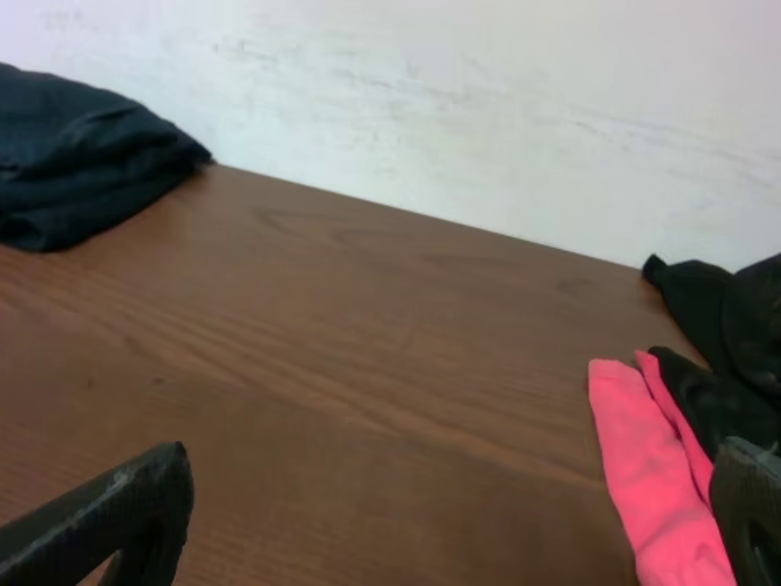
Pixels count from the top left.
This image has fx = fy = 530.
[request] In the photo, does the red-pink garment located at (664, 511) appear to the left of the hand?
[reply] no
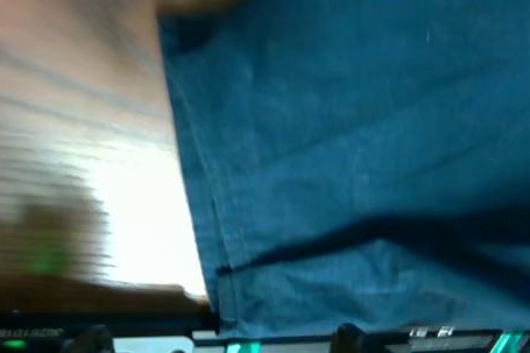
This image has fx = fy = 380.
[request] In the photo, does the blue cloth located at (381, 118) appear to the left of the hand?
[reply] no
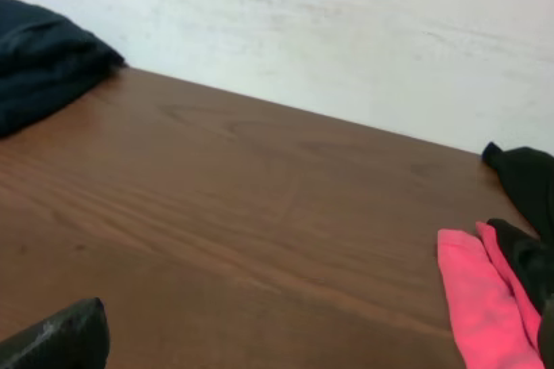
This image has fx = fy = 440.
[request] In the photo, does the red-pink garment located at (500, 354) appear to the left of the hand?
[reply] no
